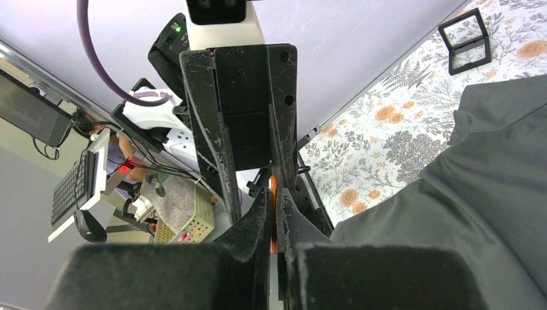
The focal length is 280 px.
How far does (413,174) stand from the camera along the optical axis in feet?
1.601

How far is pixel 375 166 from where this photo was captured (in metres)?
0.560

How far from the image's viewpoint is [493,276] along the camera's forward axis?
315 mm

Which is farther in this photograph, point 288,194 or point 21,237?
point 21,237

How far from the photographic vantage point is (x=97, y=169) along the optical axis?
0.702 meters

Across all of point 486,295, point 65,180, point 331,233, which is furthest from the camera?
point 65,180

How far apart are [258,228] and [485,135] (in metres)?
0.472

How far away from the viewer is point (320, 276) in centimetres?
3.2

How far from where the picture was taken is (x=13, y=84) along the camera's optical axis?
1.822ft

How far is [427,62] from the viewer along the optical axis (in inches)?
24.94

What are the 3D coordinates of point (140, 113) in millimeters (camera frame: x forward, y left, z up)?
(468, 229, 76)

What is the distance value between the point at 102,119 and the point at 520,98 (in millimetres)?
903

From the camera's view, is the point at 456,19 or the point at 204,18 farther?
the point at 456,19

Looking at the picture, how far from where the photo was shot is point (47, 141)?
76.3 centimetres

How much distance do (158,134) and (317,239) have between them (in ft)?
1.706

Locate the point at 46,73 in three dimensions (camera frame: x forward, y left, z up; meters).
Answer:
(0.677, 0.563, 0.207)

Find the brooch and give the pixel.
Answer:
(273, 216)

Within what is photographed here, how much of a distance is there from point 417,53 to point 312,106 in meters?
0.305
